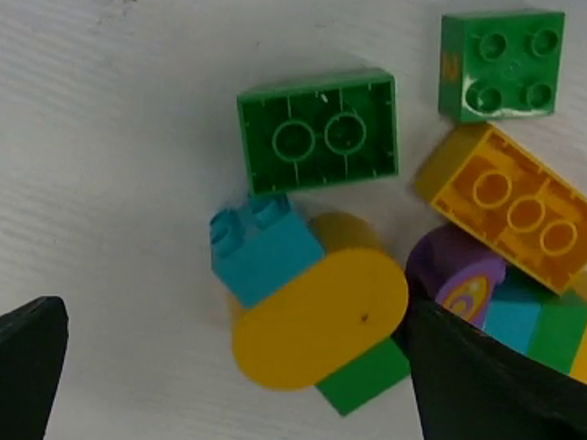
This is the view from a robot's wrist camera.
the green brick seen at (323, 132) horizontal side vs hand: right
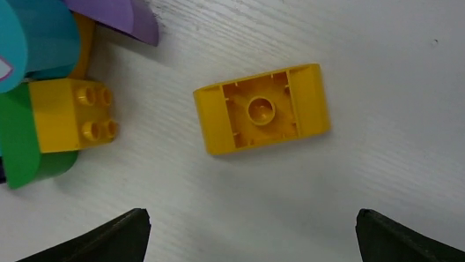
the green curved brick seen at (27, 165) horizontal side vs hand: left
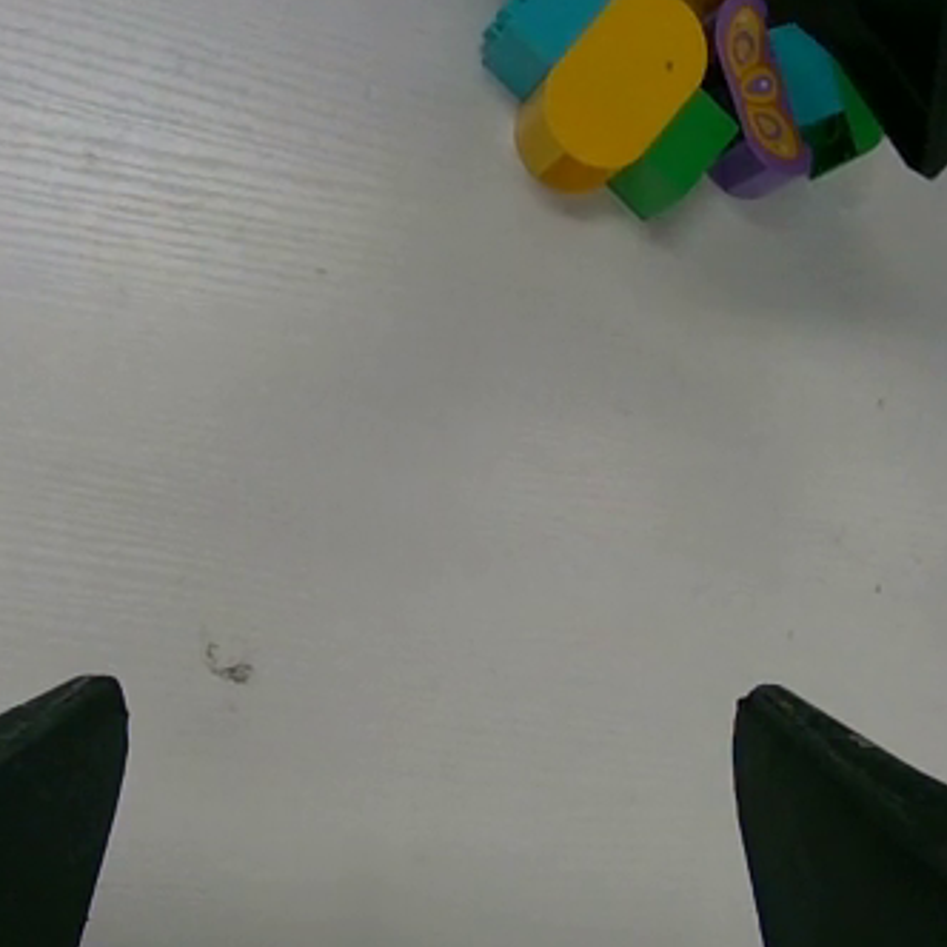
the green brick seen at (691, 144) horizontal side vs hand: right
